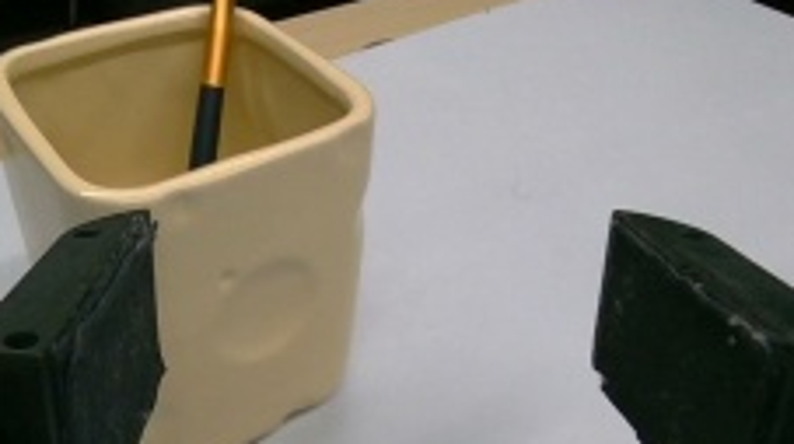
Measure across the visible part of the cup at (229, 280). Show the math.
True size ≈ 12.9 cm
Opposite edges: (154, 16), (272, 429)
Size in pixels = √((272 − 154)² + (429 − 16)²) = 430 px
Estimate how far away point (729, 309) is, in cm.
7.7
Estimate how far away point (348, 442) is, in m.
0.245
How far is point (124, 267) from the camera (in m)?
0.089
